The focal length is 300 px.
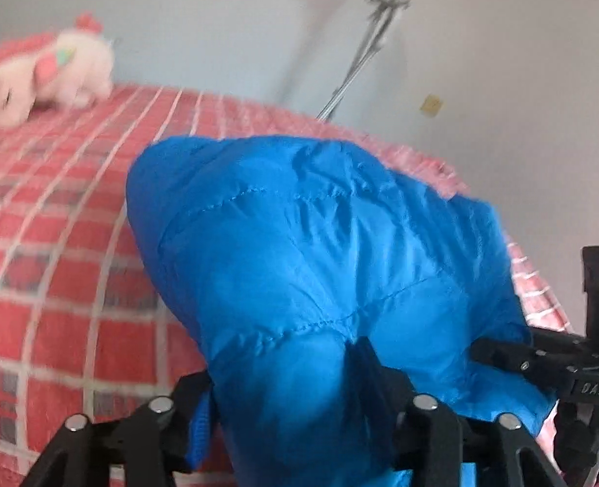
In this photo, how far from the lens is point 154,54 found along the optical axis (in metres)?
0.835

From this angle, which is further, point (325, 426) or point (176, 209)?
point (176, 209)

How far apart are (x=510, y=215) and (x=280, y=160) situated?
1522mm

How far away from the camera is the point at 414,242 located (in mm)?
184

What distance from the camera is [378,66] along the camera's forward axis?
1037 mm

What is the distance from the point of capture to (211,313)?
10.3cm

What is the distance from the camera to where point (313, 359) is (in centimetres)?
9.2

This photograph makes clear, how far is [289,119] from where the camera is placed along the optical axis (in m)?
0.624

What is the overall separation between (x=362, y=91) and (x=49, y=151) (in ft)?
3.733

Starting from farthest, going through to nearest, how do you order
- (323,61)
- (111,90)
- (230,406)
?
(323,61) > (111,90) > (230,406)

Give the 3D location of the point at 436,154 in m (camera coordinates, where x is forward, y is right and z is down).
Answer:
(1.368, 0.694, -0.466)

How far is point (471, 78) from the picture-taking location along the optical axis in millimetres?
1099

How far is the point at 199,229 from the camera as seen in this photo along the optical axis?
0.128m

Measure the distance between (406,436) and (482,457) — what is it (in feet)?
0.087

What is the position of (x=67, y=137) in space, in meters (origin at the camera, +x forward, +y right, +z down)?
(0.293, -0.305, -0.152)

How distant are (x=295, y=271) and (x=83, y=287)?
154 mm

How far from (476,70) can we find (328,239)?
1.495 m

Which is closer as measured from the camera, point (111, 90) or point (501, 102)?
point (111, 90)

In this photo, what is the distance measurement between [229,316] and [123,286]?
0.413 ft

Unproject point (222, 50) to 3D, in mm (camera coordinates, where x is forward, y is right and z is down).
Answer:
(896, -268, -708)

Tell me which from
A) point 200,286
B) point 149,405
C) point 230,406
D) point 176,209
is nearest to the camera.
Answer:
point 149,405

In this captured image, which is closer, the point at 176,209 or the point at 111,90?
the point at 176,209

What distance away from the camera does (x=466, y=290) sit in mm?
185
